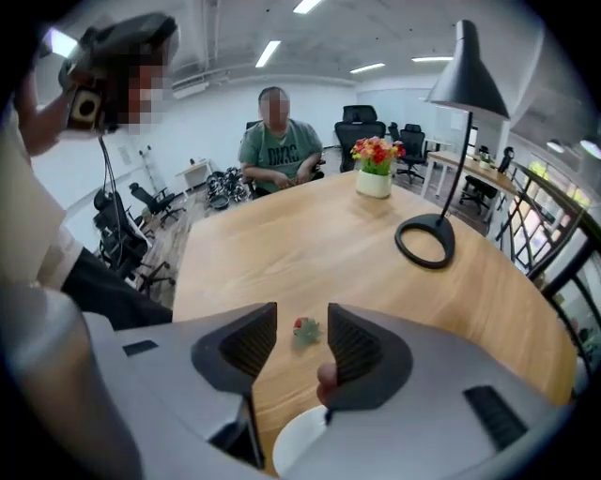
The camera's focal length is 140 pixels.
Please report the distance between the lens and the small red strawberry near <304, 330>. 0.173 m
I'd like the distance from the camera to pixel <294, 122>. 0.780 m
How far off is pixel <381, 131> from whoever took this picture? 1.057 m
